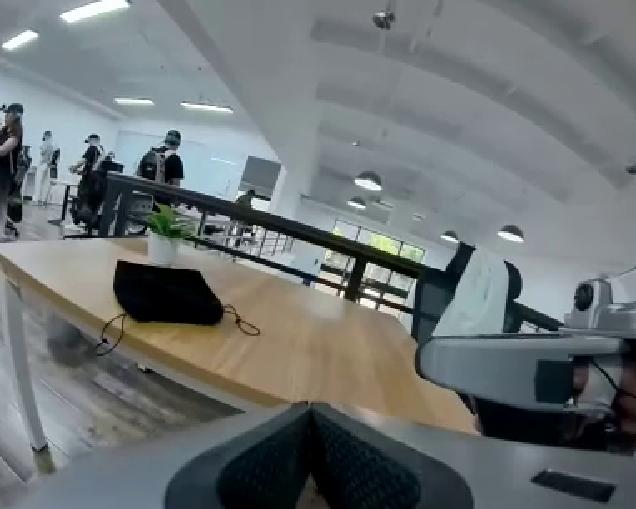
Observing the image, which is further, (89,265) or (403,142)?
(403,142)

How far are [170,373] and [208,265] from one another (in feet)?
2.083

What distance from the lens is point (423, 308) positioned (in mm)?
951

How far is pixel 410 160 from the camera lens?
17.716ft

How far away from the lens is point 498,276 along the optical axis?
0.906 m

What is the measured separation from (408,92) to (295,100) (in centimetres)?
182.3

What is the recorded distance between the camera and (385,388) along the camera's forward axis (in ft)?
1.442

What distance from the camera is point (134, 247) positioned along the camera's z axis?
804 millimetres

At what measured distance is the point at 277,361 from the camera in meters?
0.420

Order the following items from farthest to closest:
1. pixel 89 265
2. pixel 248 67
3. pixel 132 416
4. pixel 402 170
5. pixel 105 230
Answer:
pixel 402 170 > pixel 248 67 > pixel 105 230 > pixel 132 416 > pixel 89 265

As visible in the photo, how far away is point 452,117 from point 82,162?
5.943 meters

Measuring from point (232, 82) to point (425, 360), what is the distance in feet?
9.470

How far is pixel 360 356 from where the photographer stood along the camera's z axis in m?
0.559

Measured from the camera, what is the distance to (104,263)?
0.561 m

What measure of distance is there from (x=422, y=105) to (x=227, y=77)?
10.648 feet

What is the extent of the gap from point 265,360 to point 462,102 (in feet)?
15.205

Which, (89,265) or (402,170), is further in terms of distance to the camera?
(402,170)

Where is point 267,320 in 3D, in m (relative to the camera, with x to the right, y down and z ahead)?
(-0.125, 0.161, 0.596)

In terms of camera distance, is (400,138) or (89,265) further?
(400,138)

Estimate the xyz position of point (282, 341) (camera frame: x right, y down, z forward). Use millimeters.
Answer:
(-75, 185, 506)

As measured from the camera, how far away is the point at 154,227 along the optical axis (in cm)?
69.7

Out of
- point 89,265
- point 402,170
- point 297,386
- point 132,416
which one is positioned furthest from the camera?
point 402,170

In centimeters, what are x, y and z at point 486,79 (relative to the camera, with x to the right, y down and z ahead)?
(231.6, -246.5, 278.7)
